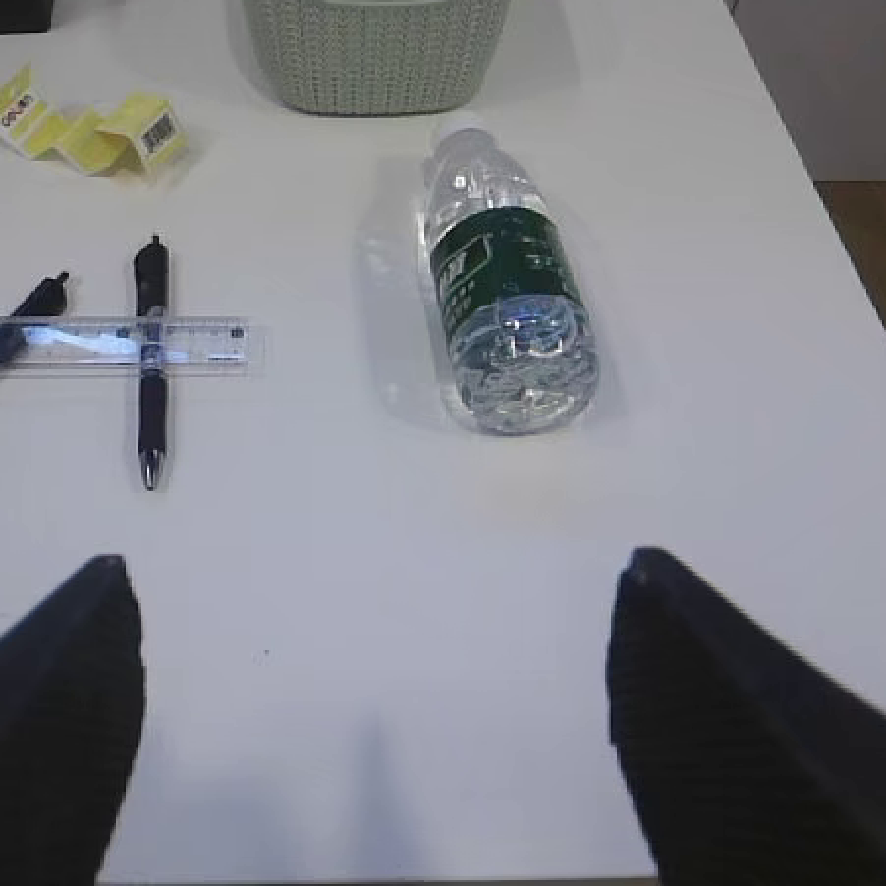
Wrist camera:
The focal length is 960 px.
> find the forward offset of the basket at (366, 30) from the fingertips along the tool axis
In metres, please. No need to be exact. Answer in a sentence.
The gripper's remaining advance to be level with the basket at (366, 30) is 0.43 metres.
